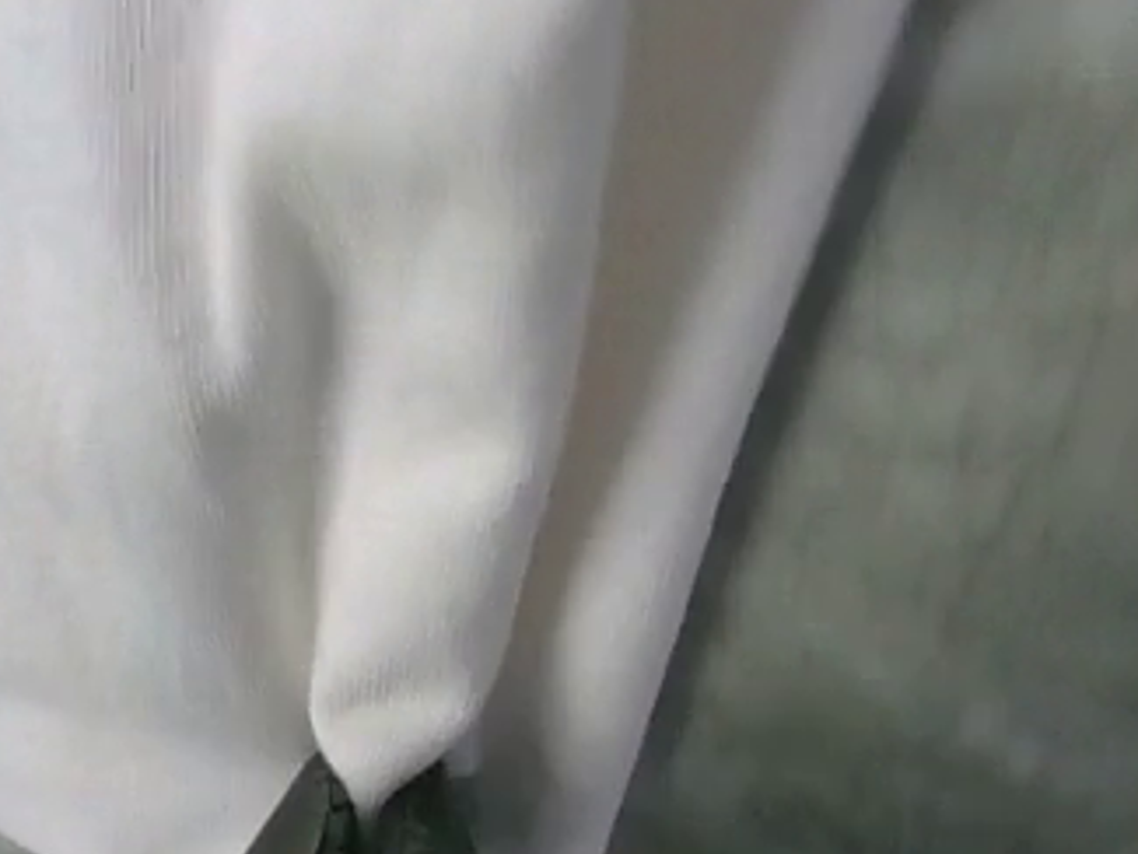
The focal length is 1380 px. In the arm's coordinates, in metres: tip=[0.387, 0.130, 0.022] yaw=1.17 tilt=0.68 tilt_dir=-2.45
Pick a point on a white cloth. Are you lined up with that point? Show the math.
White cloth: at (138, 274)
Spot straight below the gripper: (417, 751)
Gap right in the image ≈ -0.025 m
Gap up in the image ≈ 0.054 m
Image right, in the arm's axes = (cos(yaw), sin(yaw)) = (cos(1.17), sin(1.17)) = (0.390, 0.921)
Image up, in the arm's axes = (-sin(yaw), cos(yaw)) = (-0.921, 0.390)
Move = gap right × image right + gap up × image up = -0.025 × (0.390, 0.921) + 0.054 × (-0.921, 0.390) = (-0.059, -0.002) m
New position = tip + move = (0.387, 0.130) + (-0.059, -0.002) = (0.328, 0.128) m
Distance to move = √((-0.059)² + (-0.002)²) = 0.059 m
Lined up (within 0.02 m)? 0.059 ≥ 0.02, so no
